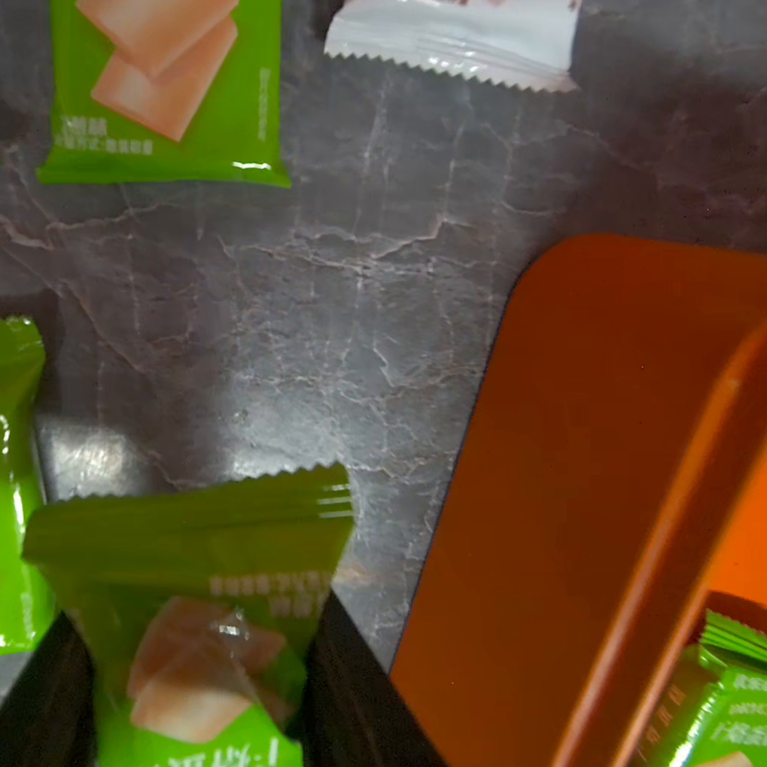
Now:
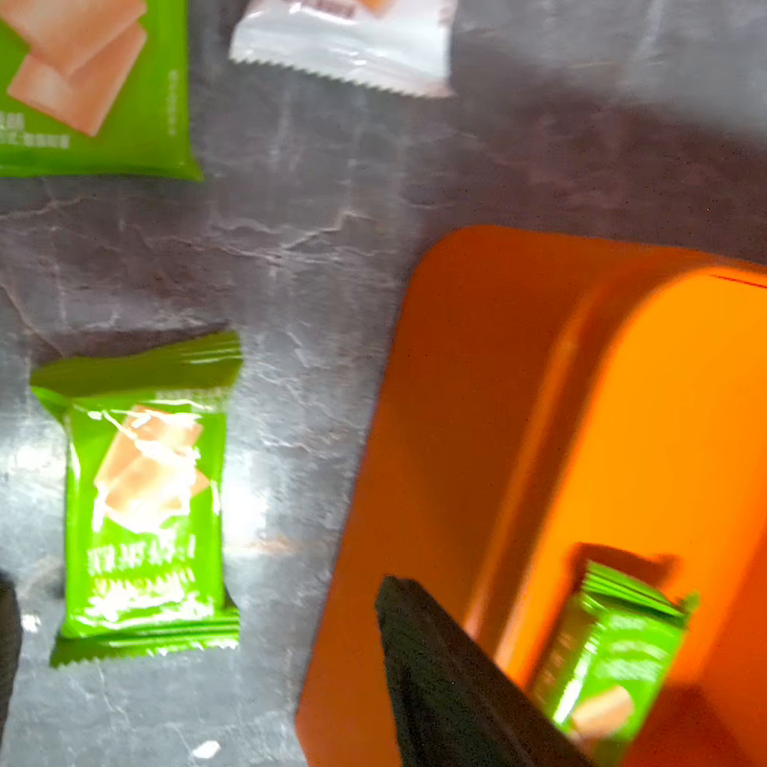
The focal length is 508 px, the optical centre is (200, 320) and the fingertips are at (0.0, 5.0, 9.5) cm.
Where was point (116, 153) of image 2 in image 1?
[200, 158]
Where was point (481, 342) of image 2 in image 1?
[606, 369]
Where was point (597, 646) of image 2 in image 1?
[715, 706]
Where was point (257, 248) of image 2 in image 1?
[343, 258]
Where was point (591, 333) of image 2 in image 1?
[760, 369]
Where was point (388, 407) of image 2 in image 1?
[481, 432]
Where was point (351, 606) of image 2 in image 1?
[433, 644]
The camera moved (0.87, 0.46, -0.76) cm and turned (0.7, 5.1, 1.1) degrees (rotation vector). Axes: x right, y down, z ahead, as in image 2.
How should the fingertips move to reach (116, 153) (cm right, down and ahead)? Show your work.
Same point in image 1: (200, 158)
Lens distortion: small
Without the rotation = (200, 158) rotated by (-0.7, -5.1, -1.1) degrees = (152, 165)
Parallax in x = 152 − 116 = 36 px
Pixels from centre = 152 − 200 = -48 px
Depth = (focal length × move right − pixels from centre × move ahead) ÷ parallax = (508 × 0.87 − (-48) × (-0.76)) ÷ 36 = (441.96 − 36.48) ÷ 36 = 405.48 ÷ 36 = 11.3 cm
Right of the camera ≈ -1.9 cm
Down from the camera ≈ -3.5 cm
From the fingertips = (right, down, depth) − fingertips = (-1.9, -3.5, 11.3) − (0.0, 5.0, 9.5) = (-1.9, -8.5, 1.8) cm
If I closed now, would that point be between the fingertips? no
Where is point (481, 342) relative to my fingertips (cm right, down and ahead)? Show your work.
Same point in image 1: (606, 369)
Lens distortion: small
Without the rotation = (606, 369) rotated by (-0.7, -5.1, -1.1) degrees = (538, 365)
Parallax in x = 538 − 481 = 57 px
Pixels from centre = 538 − 200 = 338 px
Depth = (focal length × move right − pixels from centre × move ahead) ÷ parallax = (508 × 0.87 − 338 × (-0.76)) ÷ 57 = (441.96 − (-256.88)) ÷ 57 = 698.84 ÷ 57 = 12.3 cm
Right of the camera = (x − centre x) × depth ÷ focal length = (481 − 200) × 12.3 ÷ 508 = 6.8 cm
Down from the camera = (y − centre y) × depth ÷ focal length = (342 − 320) × 12.3 ÷ 508 = 0.5 cm
From the fingertips = (right, down, depth) − fingertips = (6.8, 0.5, 12.3) − (0.0, 5.0, 9.5) = (6.8, -4.5, 2.8) cm
If I closed now, would that point be between the fingertips? no
